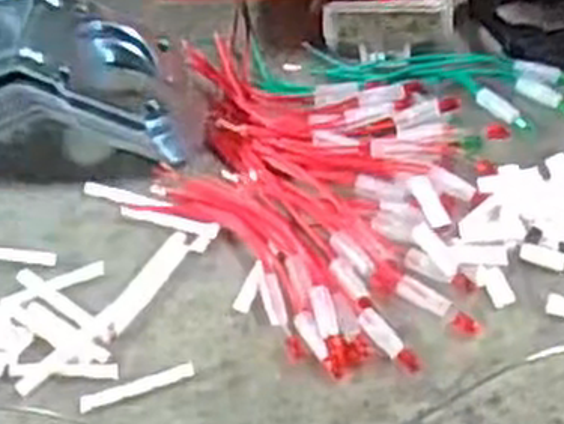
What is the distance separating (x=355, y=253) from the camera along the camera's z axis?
15.05 inches

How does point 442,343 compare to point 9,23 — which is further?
point 9,23

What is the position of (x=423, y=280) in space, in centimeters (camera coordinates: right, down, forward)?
(4.9, 2.4, 37.3)

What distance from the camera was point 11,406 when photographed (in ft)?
1.180

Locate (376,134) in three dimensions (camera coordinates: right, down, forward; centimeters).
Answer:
(3.7, -3.0, 41.3)

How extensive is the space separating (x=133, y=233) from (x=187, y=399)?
7.4 centimetres

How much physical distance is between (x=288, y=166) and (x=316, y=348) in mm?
82

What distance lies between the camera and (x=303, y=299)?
0.370 metres

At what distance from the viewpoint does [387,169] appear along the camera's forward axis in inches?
15.90

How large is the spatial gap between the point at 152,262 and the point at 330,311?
72 millimetres

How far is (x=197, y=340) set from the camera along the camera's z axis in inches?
14.66

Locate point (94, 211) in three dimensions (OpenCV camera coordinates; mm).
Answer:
(-72, 0, 411)

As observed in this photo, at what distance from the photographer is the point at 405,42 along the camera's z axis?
0.443 metres

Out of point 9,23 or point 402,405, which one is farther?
point 9,23

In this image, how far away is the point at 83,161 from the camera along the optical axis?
0.429 meters

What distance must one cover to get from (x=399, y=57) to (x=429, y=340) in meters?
0.137

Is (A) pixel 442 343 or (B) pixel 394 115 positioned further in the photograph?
(B) pixel 394 115

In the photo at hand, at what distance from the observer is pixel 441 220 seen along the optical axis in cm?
38.6

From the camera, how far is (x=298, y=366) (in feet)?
1.183

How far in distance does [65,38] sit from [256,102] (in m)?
0.079

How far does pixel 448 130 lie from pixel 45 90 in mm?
152
